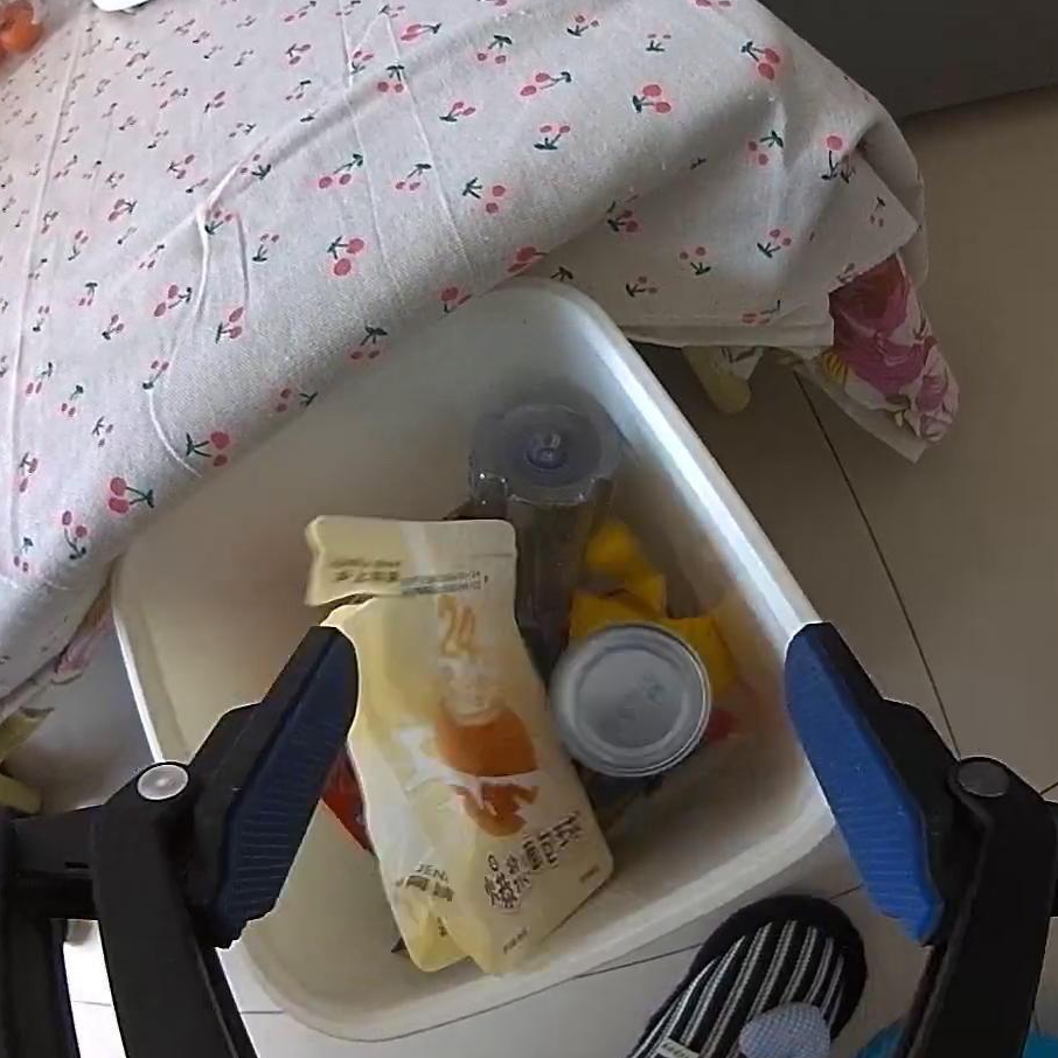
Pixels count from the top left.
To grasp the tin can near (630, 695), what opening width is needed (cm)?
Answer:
6.1 cm
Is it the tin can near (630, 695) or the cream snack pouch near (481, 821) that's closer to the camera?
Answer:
the cream snack pouch
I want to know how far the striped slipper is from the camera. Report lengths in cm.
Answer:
32.5 cm
